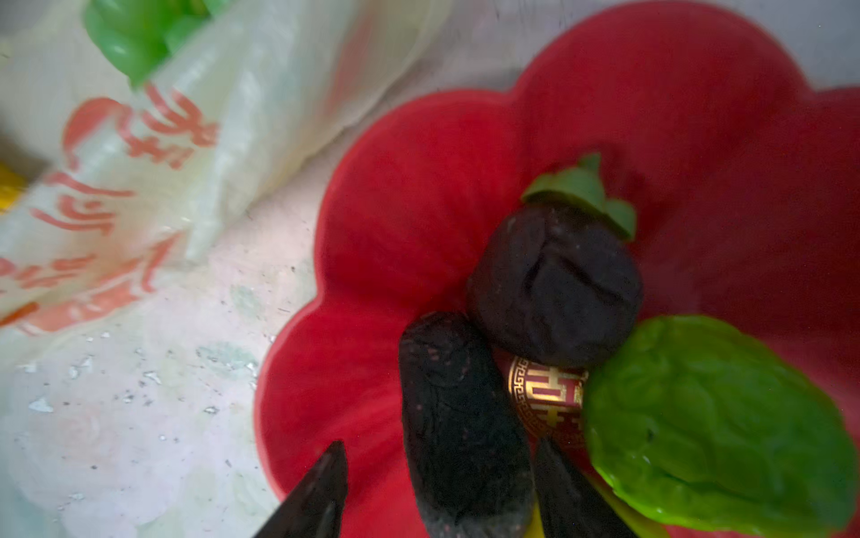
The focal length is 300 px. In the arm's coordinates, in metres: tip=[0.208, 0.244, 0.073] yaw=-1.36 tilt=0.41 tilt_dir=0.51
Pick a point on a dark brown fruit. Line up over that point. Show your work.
Dark brown fruit: at (464, 434)
Going straight down, the gripper lands at: (437, 436)
Error right in the picture ≈ 0.009 m
Error up in the picture ≈ 0.001 m
Picture right, in the arm's axes = (cos(yaw), sin(yaw)) = (cos(-1.36), sin(-1.36)) = (0.209, -0.978)
Picture up, in the arm's axes = (-sin(yaw), cos(yaw)) = (0.978, 0.209)
Move = error right × picture right + error up × picture up = 0.009 × (0.209, -0.978) + 0.001 × (0.978, 0.209) = (0.003, -0.009) m
New position = tip + move = (0.208, 0.244) + (0.003, -0.009) = (0.211, 0.235) m
Length of the move = √(0.003² + (-0.009)²) = 0.009 m
Lined up before moving (within 0.02 m)? 0.009 < 0.02, so yes
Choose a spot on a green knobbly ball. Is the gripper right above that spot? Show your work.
Green knobbly ball: at (721, 445)
Going straight down, the gripper lands at: (437, 436)
Error right in the picture ≈ 0.080 m
Error up in the picture ≈ 0.010 m (as if seen from straight overhead; perspective puts the point's pixel below the landing spot)
Picture right, in the arm's axes = (cos(yaw), sin(yaw)) = (cos(-1.36), sin(-1.36)) = (0.209, -0.978)
Picture up, in the arm's axes = (-sin(yaw), cos(yaw)) = (0.978, 0.209)
Move = error right × picture right + error up × picture up = 0.080 × (0.209, -0.978) + 0.010 × (0.978, 0.209) = (0.026, -0.076) m
New position = tip + move = (0.208, 0.244) + (0.026, -0.076) = (0.234, 0.168) m
Length of the move = √(0.026² + (-0.076)²) = 0.080 m
Lined up (within 0.02 m)? 0.080 ≥ 0.02, so no
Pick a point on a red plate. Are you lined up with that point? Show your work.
Red plate: at (664, 84)
Going straight down, the gripper lands at: (437, 436)
Error right in the picture ≈ 0.074 m
Error up in the picture ≈ 0.111 m
Picture right, in the arm's axes = (cos(yaw), sin(yaw)) = (cos(-1.36), sin(-1.36)) = (0.209, -0.978)
Picture up, in the arm's axes = (-sin(yaw), cos(yaw)) = (0.978, 0.209)
Move = error right × picture right + error up × picture up = 0.074 × (0.209, -0.978) + 0.111 × (0.978, 0.209) = (0.124, -0.049) m
New position = tip + move = (0.208, 0.244) + (0.124, -0.049) = (0.332, 0.195) m
Length of the move = √(0.124² + (-0.049)²) = 0.133 m
Lined up (within 0.02 m)? 0.133 ≥ 0.02, so no
